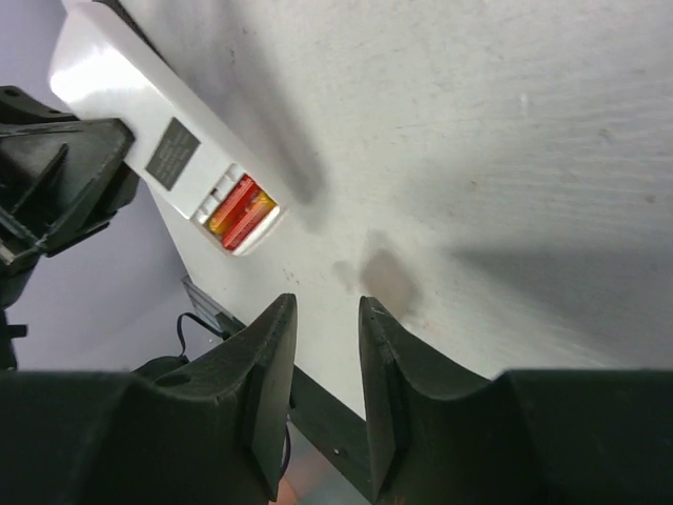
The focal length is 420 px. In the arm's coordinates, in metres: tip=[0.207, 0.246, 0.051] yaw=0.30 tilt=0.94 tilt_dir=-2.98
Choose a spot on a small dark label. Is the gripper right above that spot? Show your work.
Small dark label: at (176, 147)
Where the gripper would land: (419, 250)
Error right in the picture ≈ -0.107 m
Error up in the picture ≈ 0.017 m
Picture right, in the arm's axes = (cos(yaw), sin(yaw)) = (cos(0.30), sin(0.30)) = (0.955, 0.296)
Picture up, in the arm's axes = (-sin(yaw), cos(yaw)) = (-0.296, 0.955)
Move = error right · picture right + error up · picture up = -0.107 · (0.955, 0.296) + 0.017 · (-0.296, 0.955) = (-0.107, -0.015) m
Goal = tip + move = (0.207, 0.246) + (-0.107, -0.015) = (0.100, 0.231) m
Distance to move = √((-0.107)² + (-0.015)²) = 0.108 m
Lined up (within 0.02 m)? 0.108 ≥ 0.02, so no
